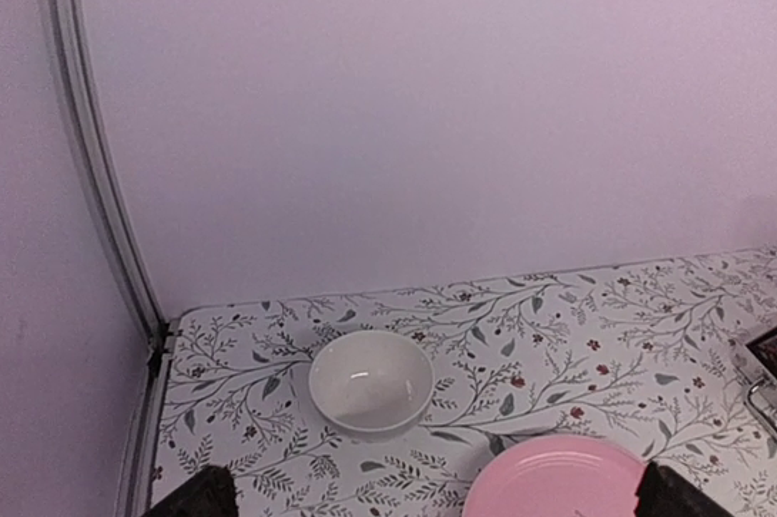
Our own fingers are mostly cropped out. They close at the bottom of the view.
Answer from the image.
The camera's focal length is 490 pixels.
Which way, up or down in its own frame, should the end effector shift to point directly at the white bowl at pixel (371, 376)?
The gripper should go down.
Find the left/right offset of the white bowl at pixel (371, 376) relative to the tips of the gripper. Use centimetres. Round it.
Just about 6 cm to the left.
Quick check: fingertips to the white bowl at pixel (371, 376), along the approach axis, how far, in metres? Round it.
0.31 m more.
